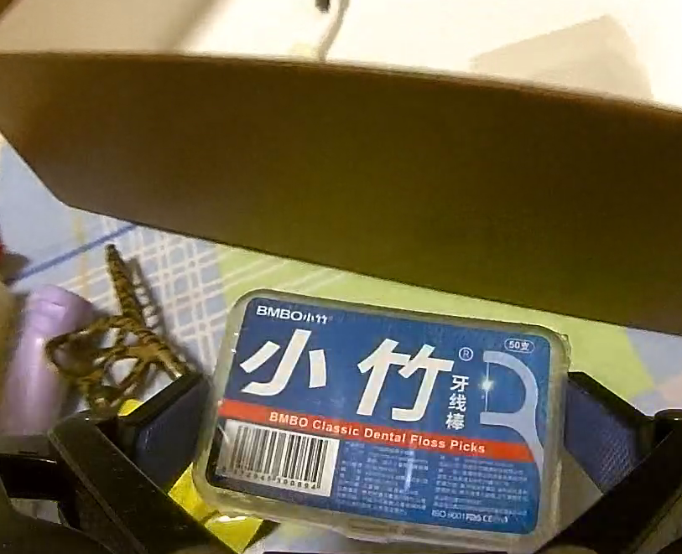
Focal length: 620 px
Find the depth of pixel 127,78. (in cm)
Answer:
19.5cm
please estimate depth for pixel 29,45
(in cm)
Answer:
27.8cm
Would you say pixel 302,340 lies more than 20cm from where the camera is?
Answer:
Nope
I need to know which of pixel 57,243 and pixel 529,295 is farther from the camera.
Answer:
Pixel 57,243
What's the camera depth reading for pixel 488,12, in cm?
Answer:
32.8cm
